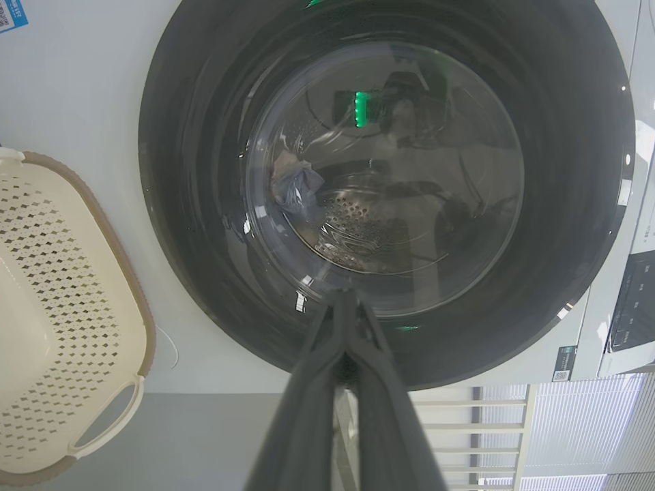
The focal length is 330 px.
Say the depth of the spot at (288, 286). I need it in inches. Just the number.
17.8
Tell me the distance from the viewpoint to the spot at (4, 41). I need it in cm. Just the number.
38.8
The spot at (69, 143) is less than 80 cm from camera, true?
Yep
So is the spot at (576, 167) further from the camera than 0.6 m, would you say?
Nope
